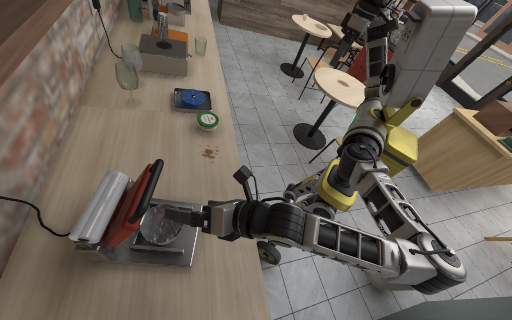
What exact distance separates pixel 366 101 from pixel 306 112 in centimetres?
217.4

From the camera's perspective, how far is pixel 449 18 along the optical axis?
0.44 metres

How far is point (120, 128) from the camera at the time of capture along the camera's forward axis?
0.82 metres

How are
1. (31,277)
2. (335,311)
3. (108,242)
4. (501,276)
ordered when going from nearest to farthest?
(108,242) < (31,277) < (335,311) < (501,276)

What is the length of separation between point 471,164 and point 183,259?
295.7 cm

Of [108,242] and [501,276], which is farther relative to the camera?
[501,276]

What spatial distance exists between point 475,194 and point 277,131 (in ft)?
9.88

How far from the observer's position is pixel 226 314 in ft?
1.81

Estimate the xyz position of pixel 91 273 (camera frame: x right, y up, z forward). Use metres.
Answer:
(-0.433, -0.299, 0.526)

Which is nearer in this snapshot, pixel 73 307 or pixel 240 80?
pixel 73 307

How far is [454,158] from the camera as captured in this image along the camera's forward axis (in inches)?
89.01

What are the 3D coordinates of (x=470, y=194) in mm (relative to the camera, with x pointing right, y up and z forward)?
(3024, -486, 2813)

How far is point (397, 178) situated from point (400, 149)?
2357 mm

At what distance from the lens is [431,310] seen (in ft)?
4.33

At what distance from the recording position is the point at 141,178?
45.4 centimetres

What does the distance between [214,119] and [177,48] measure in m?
0.51

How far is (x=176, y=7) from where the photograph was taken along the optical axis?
1238mm

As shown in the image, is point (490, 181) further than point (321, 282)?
Yes

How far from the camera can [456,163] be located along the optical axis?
7.364ft

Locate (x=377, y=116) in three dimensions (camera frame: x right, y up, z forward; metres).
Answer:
(0.415, 0.149, 0.682)

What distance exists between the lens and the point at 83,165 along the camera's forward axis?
68.6 centimetres

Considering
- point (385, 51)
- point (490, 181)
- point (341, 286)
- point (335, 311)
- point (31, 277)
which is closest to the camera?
point (31, 277)

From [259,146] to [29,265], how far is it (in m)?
1.88
